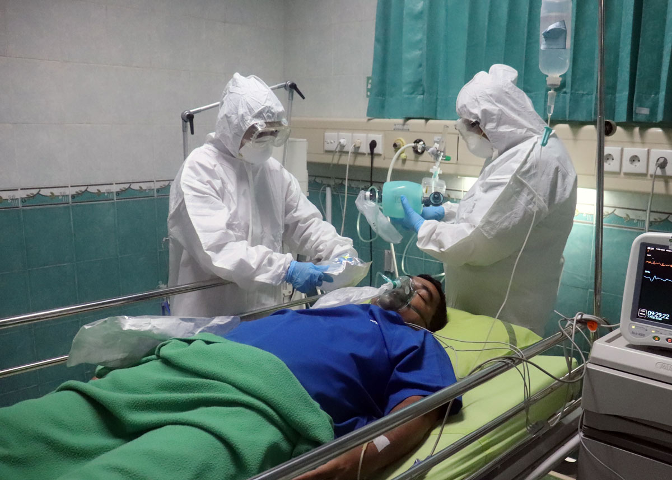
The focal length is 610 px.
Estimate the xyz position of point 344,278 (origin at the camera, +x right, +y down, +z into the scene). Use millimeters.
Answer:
(33, 146, 2312)

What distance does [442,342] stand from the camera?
7.00ft

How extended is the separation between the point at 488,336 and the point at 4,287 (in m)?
2.28

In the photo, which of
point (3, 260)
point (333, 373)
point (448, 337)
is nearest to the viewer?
point (333, 373)

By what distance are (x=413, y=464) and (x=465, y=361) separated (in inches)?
23.9

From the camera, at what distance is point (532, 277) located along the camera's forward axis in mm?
2365

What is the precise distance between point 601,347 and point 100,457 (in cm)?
118

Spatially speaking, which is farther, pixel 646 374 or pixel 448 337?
pixel 448 337

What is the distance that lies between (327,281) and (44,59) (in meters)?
1.83

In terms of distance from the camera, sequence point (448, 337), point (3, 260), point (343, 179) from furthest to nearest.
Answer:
1. point (343, 179)
2. point (3, 260)
3. point (448, 337)

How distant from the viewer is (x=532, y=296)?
2.39m

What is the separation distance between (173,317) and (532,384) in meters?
1.16

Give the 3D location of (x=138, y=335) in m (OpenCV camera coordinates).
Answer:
(-0.59, 0.28, 1.80)

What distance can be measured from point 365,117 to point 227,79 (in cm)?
88

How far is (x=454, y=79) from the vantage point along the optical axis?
120 inches

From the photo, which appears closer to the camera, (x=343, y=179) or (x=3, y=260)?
(x=3, y=260)

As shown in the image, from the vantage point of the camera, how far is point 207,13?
3.56 metres

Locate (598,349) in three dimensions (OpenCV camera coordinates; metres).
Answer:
(0.65, 0.27, 1.49)

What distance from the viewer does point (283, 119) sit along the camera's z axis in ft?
8.09

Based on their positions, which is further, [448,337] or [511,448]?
[448,337]

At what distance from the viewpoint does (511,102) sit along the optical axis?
229cm

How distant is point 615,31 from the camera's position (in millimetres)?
2469

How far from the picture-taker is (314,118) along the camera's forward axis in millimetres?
3752
